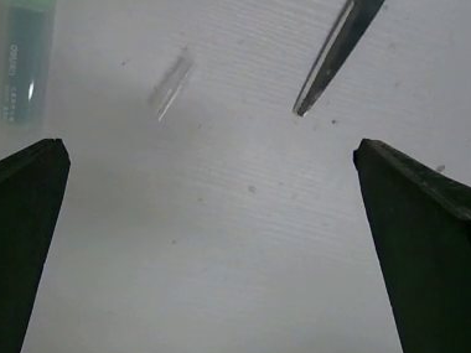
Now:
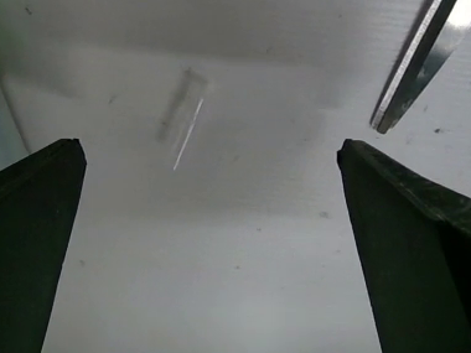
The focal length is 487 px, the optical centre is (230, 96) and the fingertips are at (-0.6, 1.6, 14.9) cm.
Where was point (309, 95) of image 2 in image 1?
[258, 81]
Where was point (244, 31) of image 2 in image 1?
[228, 27]
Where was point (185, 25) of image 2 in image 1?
[192, 16]
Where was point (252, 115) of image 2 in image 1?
[218, 91]
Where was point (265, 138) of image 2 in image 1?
[223, 111]
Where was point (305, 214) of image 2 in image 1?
[236, 187]
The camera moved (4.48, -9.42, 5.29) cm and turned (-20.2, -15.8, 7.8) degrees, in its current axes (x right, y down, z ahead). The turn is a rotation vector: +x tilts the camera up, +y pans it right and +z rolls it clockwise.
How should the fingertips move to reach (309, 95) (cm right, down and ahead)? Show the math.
In image 1: (258, 81)
Lens distortion: small
Without the rotation = (258, 81) rotated by (20.2, 15.8, -7.8) degrees = (392, -122)
Shift in y = -122 - 95 = -217 px
Pixels from centre = -122 - 96 = -218 px
Depth = (focal length * move down - pixels from centre * move ahead) / shift = (487 * (-9.42) - (-218) * 5.29) / (-217) = (-4587.54 - (-1153.22)) / (-217) = -3434.32 / (-217) = 15.8 cm
Right of the camera = (x - centre x) * depth / focal length = (309 - 230) * 15.8 / 487 = 2.6 cm
Down from the camera = (y - centre y) * depth / focal length = (95 - 96) * 15.8 / 487 = 0.0 cm
From the fingertips = (right, down, depth) - fingertips = (2.6, 0.0, 15.8) - (-0.6, 1.6, 14.9) = (3.2, -1.6, 0.9) cm
Between the fingers? no
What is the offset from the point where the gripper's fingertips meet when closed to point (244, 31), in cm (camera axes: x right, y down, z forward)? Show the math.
In image 1: (228, 27)
Lens distortion: small
Without the rotation = (228, 27) rotated by (20.2, 15.8, -7.8) degrees = (351, -182)
Shift in y = -182 - 31 = -213 px
Pixels from centre = -182 - 96 = -278 px
Depth = (focal length * move down - pixels from centre * move ahead) / shift = (487 * (-9.42) - (-278) * 5.29) / (-213) = (-4587.54 - (-1470.62)) / (-213) = -3116.92 / (-213) = 14.6 cm
Right of the camera = (x - centre x) * depth / focal length = (244 - 230) * 14.6 / 487 = 0.4 cm
Down from the camera = (y - centre y) * depth / focal length = (31 - 96) * 14.6 / 487 = -1.9 cm
From the fingertips = (right, down, depth) - fingertips = (0.4, -1.9, 14.6) - (-0.6, 1.6, 14.9) = (1.0, -3.5, -0.3) cm
Between the fingers? no
